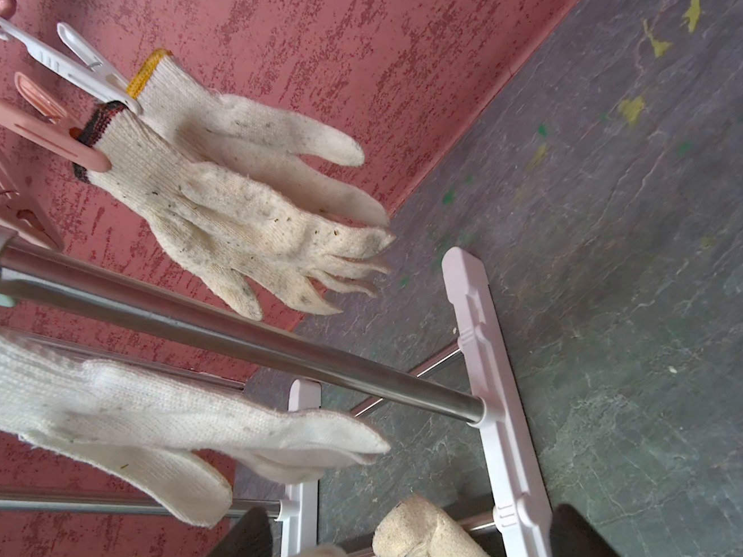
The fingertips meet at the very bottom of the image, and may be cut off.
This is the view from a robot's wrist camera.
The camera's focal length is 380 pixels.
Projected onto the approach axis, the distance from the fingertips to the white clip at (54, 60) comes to 22.2 cm.
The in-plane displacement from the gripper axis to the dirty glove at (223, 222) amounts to 13.4 cm left and 2.0 cm up.
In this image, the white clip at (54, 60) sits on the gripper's left.
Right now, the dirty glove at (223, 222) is 24.7 cm from the gripper tips.
